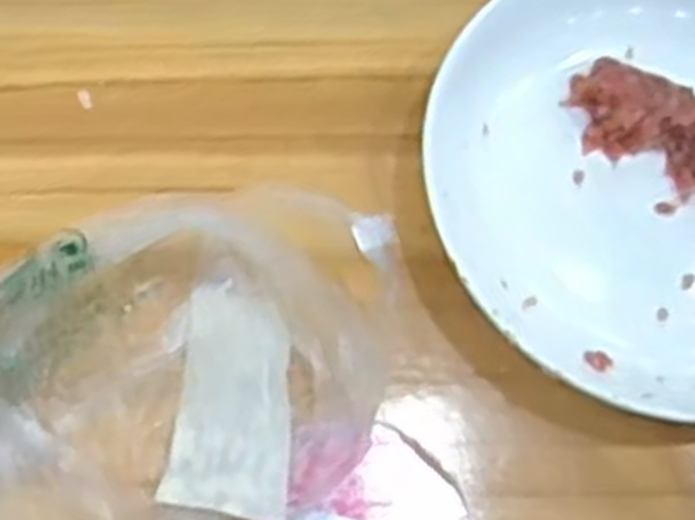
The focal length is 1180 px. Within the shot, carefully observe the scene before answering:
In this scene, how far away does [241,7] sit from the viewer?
0.466m

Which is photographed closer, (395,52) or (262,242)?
(262,242)

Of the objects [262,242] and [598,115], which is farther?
[598,115]

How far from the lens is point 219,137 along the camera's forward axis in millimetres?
448

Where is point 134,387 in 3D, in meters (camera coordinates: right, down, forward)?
(-0.075, 0.045, 0.414)

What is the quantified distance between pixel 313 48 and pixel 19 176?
0.411 ft

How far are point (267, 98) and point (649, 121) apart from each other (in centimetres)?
14.1

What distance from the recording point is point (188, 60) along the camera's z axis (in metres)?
0.454

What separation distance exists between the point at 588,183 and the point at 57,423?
21.3 cm

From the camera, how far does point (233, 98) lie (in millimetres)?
452

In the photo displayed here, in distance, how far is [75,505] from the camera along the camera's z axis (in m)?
0.392

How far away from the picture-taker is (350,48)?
46.6cm

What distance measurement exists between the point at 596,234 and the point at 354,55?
0.374 feet

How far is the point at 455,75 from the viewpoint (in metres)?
0.434

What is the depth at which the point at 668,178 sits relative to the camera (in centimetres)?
45.6

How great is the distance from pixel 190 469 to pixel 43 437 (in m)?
0.051

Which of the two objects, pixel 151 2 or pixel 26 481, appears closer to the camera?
pixel 26 481

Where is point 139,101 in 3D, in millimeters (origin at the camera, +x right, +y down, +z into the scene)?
(-80, -61, 447)

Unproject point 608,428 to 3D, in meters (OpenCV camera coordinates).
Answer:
(0.088, 0.057, 0.422)

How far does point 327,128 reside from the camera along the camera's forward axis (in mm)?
453

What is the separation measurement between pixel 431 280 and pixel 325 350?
5.1 cm
